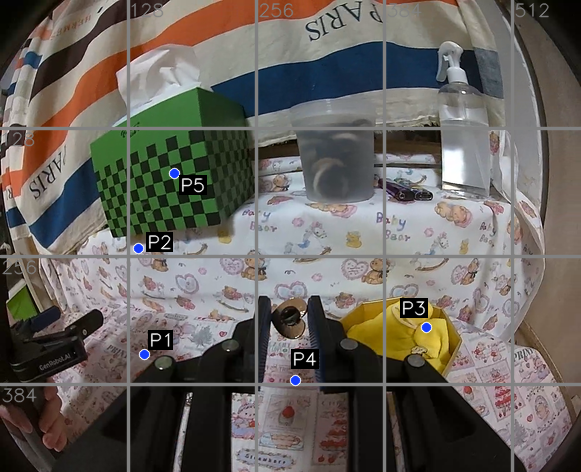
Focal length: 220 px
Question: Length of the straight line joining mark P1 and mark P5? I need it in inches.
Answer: They're about 9 in apart.

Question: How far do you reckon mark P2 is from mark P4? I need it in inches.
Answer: I'd say 10 in.

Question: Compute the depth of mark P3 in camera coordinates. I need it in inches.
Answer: Roughly 7 in.

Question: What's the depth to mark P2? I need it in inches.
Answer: Maybe 10 in.

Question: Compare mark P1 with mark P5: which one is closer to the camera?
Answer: I'd say mark P5.

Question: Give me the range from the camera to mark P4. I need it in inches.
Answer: 7 in.

